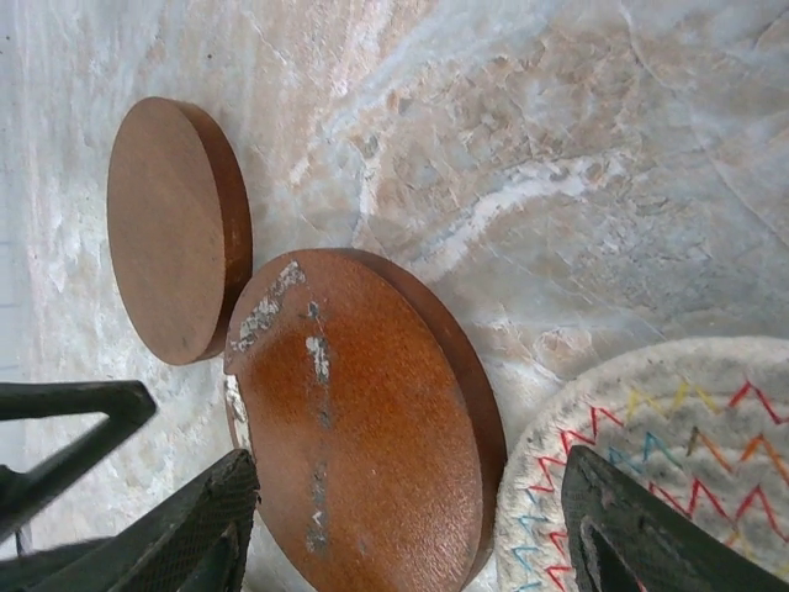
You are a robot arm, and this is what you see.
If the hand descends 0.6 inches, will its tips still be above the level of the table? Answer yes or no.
yes
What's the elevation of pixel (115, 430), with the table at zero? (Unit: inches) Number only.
1.7
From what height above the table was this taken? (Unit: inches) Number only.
3.8
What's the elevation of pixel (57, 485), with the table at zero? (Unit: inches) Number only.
2.3
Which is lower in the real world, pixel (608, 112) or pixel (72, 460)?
pixel (608, 112)
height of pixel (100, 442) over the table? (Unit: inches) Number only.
1.8
